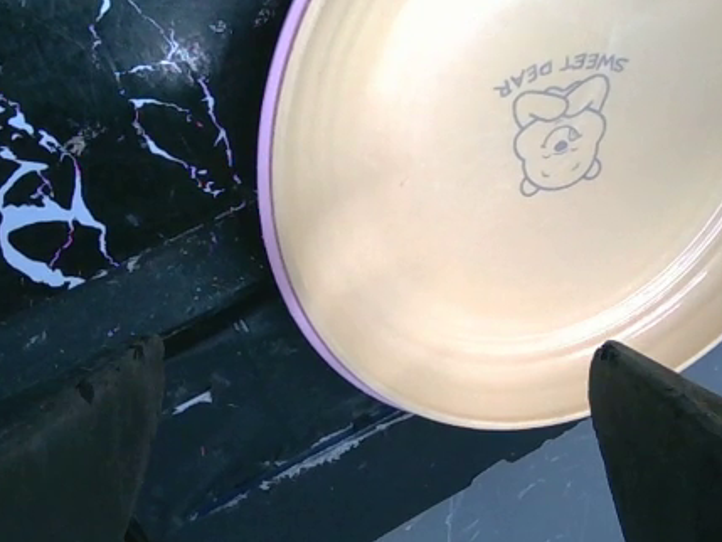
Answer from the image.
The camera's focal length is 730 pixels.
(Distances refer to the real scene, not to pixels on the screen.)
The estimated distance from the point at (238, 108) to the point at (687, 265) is 7 inches.
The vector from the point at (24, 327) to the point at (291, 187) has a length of 3 inches.
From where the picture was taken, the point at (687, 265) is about 10 inches away.
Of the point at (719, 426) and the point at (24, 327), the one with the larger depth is the point at (24, 327).
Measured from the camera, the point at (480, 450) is 12 inches away.
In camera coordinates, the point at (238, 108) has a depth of 8 inches.
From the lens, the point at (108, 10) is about 7 inches away.
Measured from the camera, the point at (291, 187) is 8 inches away.
